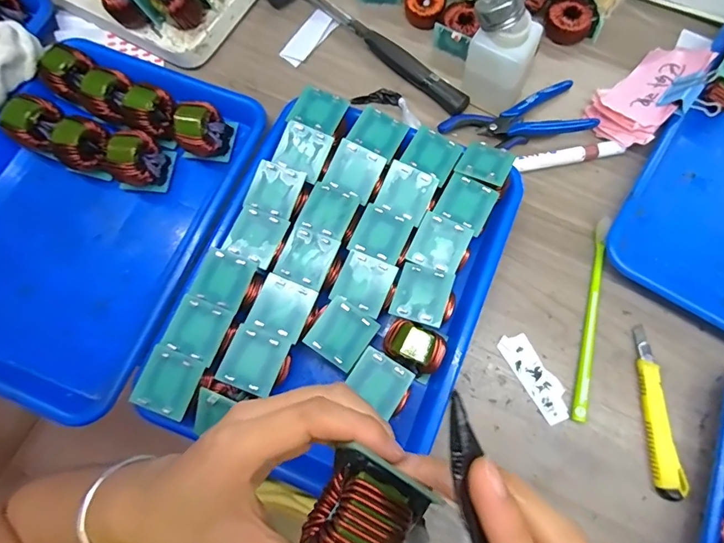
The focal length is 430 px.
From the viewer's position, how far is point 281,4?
513mm

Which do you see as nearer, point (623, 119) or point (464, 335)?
point (464, 335)

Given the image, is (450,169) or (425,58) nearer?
(450,169)

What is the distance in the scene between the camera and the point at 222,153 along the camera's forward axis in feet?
1.479

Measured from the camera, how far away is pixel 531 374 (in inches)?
14.42

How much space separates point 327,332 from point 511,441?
185 mm

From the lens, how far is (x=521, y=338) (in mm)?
376

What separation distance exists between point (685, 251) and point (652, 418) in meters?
0.166

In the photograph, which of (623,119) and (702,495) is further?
(623,119)

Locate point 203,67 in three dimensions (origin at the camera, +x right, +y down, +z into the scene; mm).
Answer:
(-175, -229, 504)

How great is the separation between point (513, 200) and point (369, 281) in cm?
15.7

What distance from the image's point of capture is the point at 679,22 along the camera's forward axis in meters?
0.452

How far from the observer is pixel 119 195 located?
0.460 m

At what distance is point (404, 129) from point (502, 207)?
0.119 m

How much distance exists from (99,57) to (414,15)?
0.335 meters

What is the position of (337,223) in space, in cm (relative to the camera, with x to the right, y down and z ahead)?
(-2.0, -4.1, 37.7)

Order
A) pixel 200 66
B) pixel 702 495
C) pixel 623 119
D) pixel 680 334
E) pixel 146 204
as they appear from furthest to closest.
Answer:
pixel 200 66, pixel 146 204, pixel 623 119, pixel 680 334, pixel 702 495

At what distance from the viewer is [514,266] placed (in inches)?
15.75

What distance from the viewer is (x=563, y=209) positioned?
1.350 feet

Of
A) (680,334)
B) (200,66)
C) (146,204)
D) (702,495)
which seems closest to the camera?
(702,495)

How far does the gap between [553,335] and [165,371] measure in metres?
0.332

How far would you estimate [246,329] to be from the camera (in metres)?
0.358

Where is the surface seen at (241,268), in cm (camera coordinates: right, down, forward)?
(-10.0, -0.3, 37.5)
